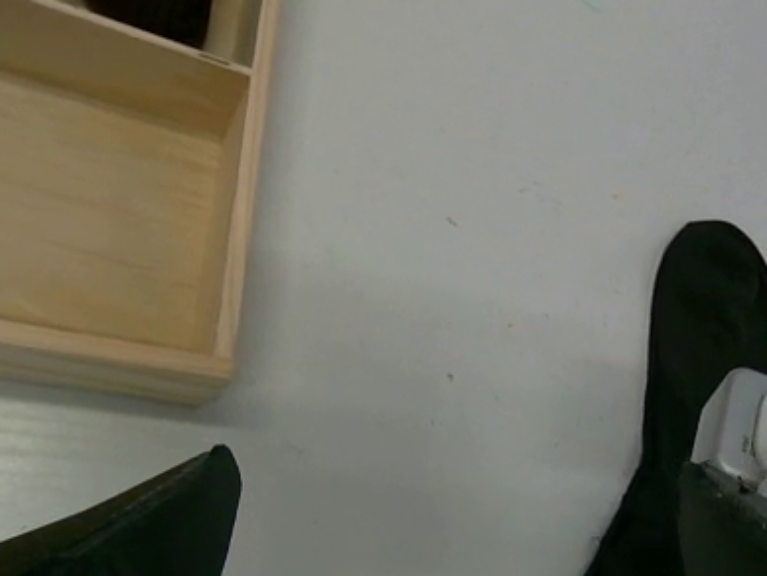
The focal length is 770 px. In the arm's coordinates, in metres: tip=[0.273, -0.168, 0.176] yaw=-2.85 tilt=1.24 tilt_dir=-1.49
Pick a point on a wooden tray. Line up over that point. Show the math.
Wooden tray: at (58, 156)
Going straight down, the gripper lands at: (237, 542)
Offset right in the picture ≈ -0.080 m
Offset up in the picture ≈ 0.134 m
Picture right, in the arm's axes = (cos(yaw), sin(yaw)) = (cos(-2.85), sin(-2.85)) = (-0.958, -0.287)
Picture up, in the arm's axes = (-sin(yaw), cos(yaw)) = (0.287, -0.958)
Move = offset right × picture right + offset up × picture up = -0.080 × (-0.958, -0.287) + 0.134 × (0.287, -0.958) = (0.115, -0.105) m
Goal = tip + move = (0.273, -0.168) + (0.115, -0.105) = (0.388, -0.273) m
Length of the move = √(0.115² + (-0.105)²) = 0.156 m
Already lined up (within 0.02 m)? 0.156 ≥ 0.02, so no
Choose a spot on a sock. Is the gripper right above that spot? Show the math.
Sock: at (714, 308)
Going straight down, the gripper lands at: (237, 542)
Offset right in the picture ≈ 0.240 m
Offset up in the picture ≈ 0.140 m
Picture right, in the arm's axes = (cos(yaw), sin(yaw)) = (cos(-2.85), sin(-2.85)) = (-0.958, -0.287)
Picture up, in the arm's axes = (-sin(yaw), cos(yaw)) = (0.287, -0.958)
Move = offset right × picture right + offset up × picture up = 0.240 × (-0.958, -0.287) + 0.140 × (0.287, -0.958) = (-0.190, -0.203) m
Goal = tip + move = (0.273, -0.168) + (-0.190, -0.203) = (0.083, -0.371) m
Length of the move = √((-0.190)² + (-0.203)²) = 0.278 m
Lined up (within 0.02 m)? 0.278 ≥ 0.02, so no
